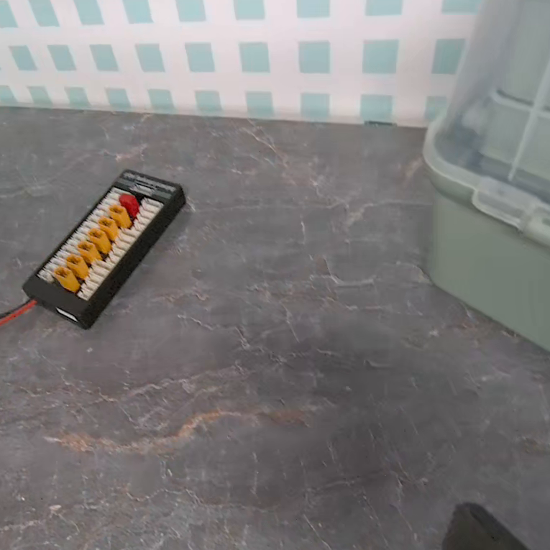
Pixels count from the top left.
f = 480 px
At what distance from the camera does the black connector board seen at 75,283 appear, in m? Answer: 0.387 m
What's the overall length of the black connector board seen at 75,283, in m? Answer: 0.144 m
